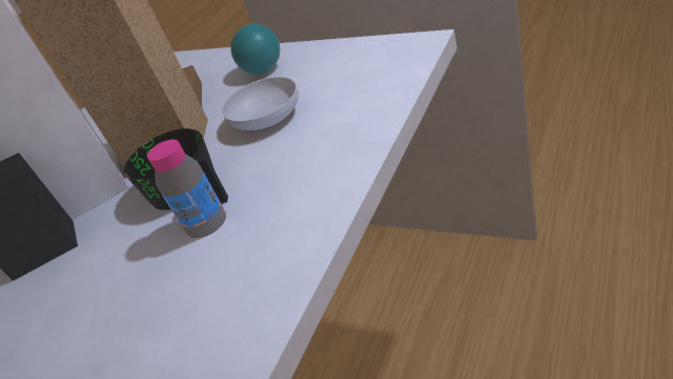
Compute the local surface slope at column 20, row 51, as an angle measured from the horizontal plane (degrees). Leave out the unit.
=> 90
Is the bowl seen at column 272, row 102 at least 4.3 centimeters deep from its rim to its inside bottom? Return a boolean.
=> false
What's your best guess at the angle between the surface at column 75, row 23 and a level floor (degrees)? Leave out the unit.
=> 90
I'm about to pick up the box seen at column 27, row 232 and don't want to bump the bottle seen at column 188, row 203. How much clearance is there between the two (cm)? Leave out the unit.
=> 12.4
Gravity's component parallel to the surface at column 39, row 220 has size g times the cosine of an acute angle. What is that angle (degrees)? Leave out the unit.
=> 0
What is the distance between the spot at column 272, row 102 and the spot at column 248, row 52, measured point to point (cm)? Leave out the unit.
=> 8.9
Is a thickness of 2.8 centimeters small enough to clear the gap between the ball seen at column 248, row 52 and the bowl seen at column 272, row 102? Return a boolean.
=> true
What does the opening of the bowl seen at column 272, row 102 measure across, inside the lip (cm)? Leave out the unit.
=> 9.0
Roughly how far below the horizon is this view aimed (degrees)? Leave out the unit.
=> 37
